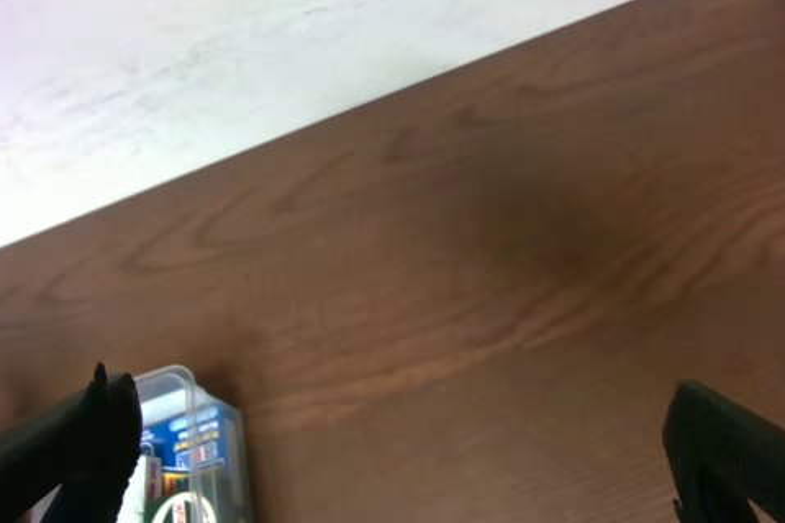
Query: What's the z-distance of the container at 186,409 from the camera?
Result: 424 mm.
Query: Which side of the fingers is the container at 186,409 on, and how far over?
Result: Left by 174 mm.
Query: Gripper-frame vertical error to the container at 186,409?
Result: Down by 238 mm.
